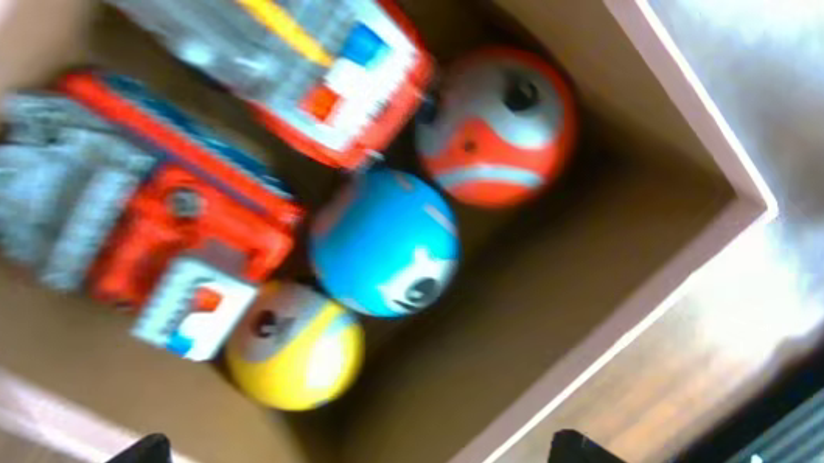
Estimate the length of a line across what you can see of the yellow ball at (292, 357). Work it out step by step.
True size ≈ 5.0 cm
Edges: (266, 404), (326, 298)
Size in the image = √((326 - 266)² + (404 - 298)²) = 122 px
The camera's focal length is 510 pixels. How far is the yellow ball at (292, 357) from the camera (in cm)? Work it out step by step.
Depth = focal length · true size / size in the image = 510 · 5.0 / 122 = 20.9 cm
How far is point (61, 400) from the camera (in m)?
0.15
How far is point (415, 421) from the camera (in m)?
0.21
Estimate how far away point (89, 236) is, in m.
0.15
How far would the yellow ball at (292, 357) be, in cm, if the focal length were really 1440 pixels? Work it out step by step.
Depth = focal length · true size / size in the image = 1440 · 5.0 / 122 = 59.0 cm
